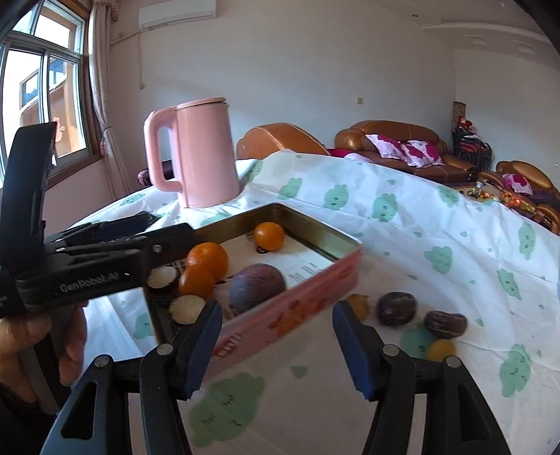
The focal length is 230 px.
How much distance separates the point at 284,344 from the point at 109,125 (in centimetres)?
225.2

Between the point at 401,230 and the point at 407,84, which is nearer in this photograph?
the point at 401,230

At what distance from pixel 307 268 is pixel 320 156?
30.5 centimetres

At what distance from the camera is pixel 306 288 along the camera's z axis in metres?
0.173

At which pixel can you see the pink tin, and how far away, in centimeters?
(292,313), 17.3 centimeters

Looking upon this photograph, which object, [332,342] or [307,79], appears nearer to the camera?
[332,342]

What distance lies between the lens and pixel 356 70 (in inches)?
91.53

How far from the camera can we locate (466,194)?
1.339 metres

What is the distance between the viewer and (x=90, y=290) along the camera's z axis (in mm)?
86

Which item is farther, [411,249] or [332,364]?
[411,249]

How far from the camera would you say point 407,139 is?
101.11 inches

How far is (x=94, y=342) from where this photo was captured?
0.506 feet

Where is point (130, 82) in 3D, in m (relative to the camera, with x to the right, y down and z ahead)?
(-1.509, -1.536, 1.603)

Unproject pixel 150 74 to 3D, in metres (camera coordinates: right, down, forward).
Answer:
(-1.298, -1.604, 1.661)

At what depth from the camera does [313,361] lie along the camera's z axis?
0.510 feet

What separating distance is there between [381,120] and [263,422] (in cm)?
321.0

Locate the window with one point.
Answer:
(40, 100)

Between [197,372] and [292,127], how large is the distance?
1540mm

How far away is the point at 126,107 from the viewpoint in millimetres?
1713
